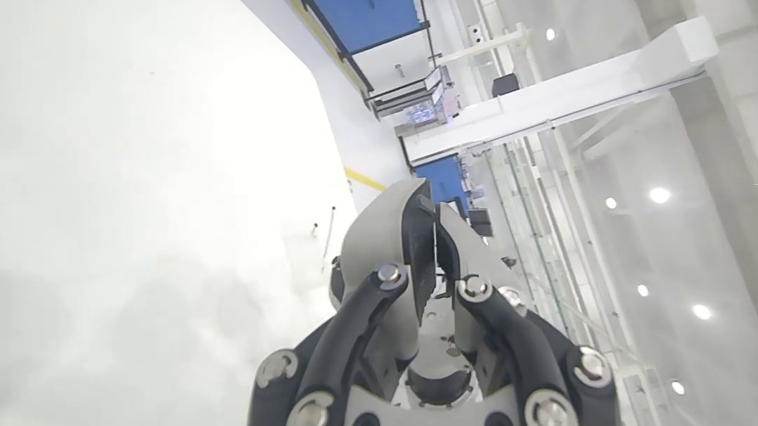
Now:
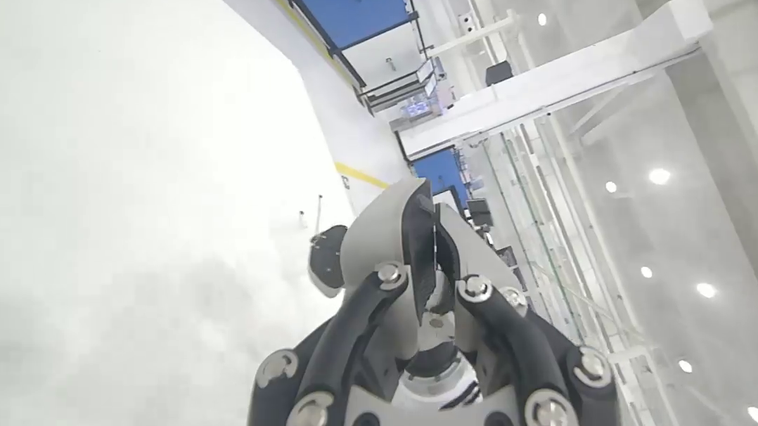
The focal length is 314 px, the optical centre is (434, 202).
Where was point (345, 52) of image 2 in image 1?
[355, 56]
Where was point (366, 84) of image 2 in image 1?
[374, 89]
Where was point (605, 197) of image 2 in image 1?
[605, 212]
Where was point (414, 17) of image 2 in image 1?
[425, 26]
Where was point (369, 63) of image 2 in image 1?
[378, 68]
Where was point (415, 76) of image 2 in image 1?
[423, 83]
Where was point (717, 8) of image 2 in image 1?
[724, 33]
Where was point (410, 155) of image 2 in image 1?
[413, 160]
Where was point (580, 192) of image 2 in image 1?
[580, 207]
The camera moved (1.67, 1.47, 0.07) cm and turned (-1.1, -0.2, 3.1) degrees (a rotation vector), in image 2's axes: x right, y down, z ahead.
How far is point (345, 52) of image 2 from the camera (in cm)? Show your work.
In image 1: (355, 56)
Lens distortion: small
Corrected for the turn = (355, 56) rotated by (1.1, 0.2, -3.1) degrees = (347, 53)
Disparity in x = 347 − 345 = 2 px, too small to triangulate
Depth ≈ 305.6 cm
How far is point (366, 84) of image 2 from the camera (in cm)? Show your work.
In image 1: (374, 89)
Lens distortion: small
Corrected for the turn = (374, 89) rotated by (1.1, 0.2, -3.1) degrees = (368, 86)
Disparity in x = 368 − 366 = 2 px, too small to triangulate
Depth ≈ 363.3 cm
